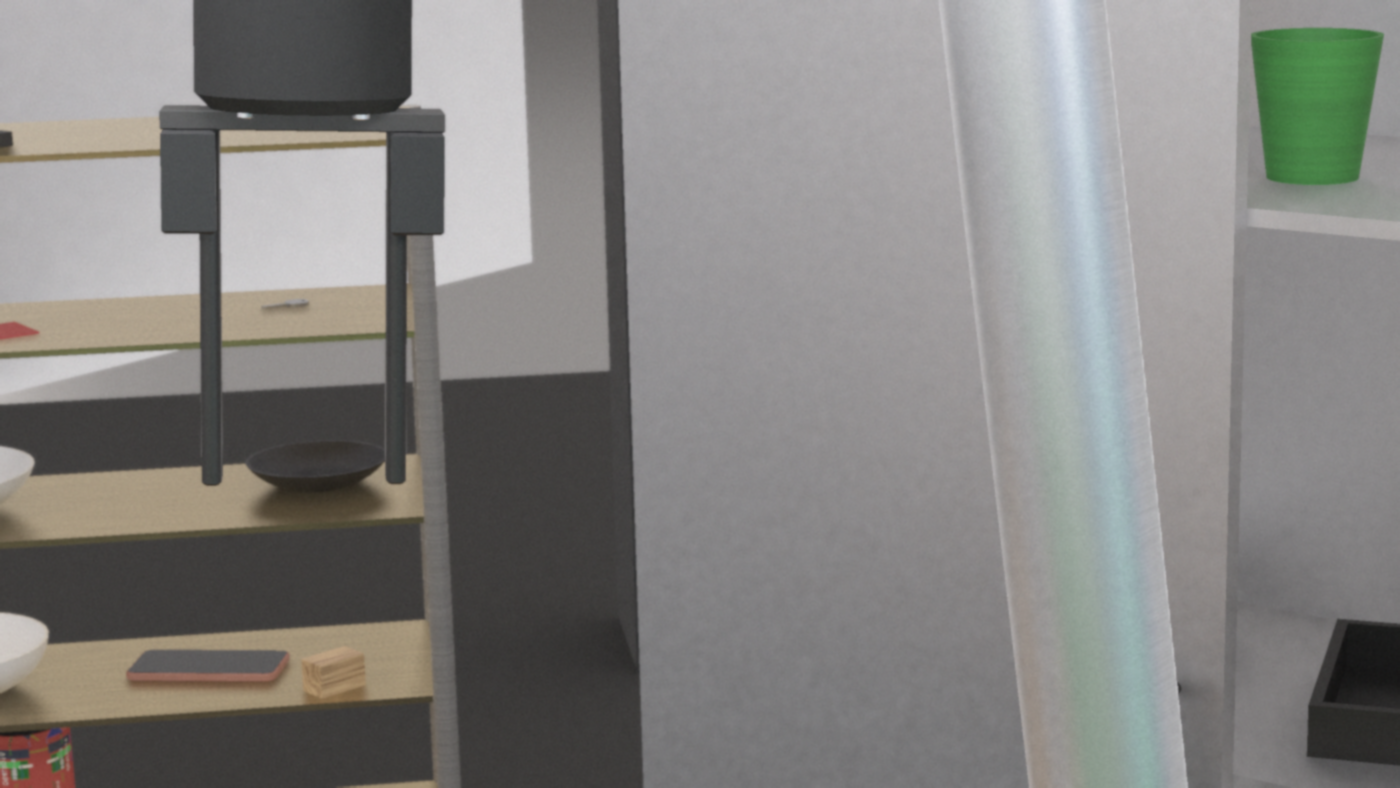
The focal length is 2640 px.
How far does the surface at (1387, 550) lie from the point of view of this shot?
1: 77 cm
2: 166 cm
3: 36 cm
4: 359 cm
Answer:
2
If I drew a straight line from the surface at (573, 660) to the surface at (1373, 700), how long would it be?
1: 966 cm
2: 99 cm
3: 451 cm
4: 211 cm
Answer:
4
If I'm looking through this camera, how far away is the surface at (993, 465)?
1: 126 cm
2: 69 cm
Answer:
2
